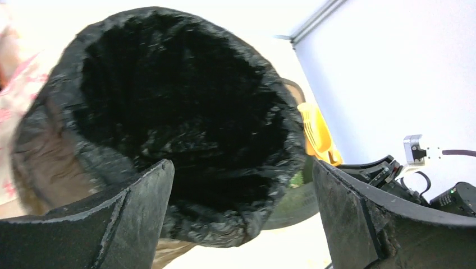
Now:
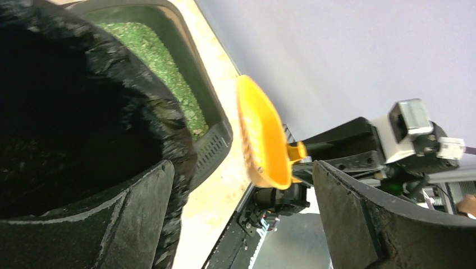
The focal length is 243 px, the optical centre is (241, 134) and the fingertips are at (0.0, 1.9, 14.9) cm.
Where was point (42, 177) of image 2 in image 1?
[198, 157]
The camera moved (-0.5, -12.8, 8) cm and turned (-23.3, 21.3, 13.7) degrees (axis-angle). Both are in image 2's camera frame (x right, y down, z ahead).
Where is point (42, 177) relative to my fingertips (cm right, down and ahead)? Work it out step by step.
In image 1: (198, 157)
Lens distortion: small
Without the rotation = (198, 157) rotated by (23.3, -21.3, -13.7) degrees = (84, 75)
Disparity in y = 75 - 177 = -102 px
Pixels from centre = 75 - 134 = -59 px
Depth = (focal length * move down - pixels from centre * move ahead) / disparity = (243 * (-12.8) - (-59) * 8) / (-102) = (-3110.4 - (-472)) / (-102) = -2638.4 / (-102) = 25.9 cm
Right of the camera: about -21.5 cm
Down from the camera: about 4.6 cm
Offset = (right, down, depth) - fingertips = (-21.5, 4.6, 25.9) - (0.0, 1.9, 14.9) = (-21.5, 2.7, 11.0) cm
If I closed now, would that point be between the fingertips? no
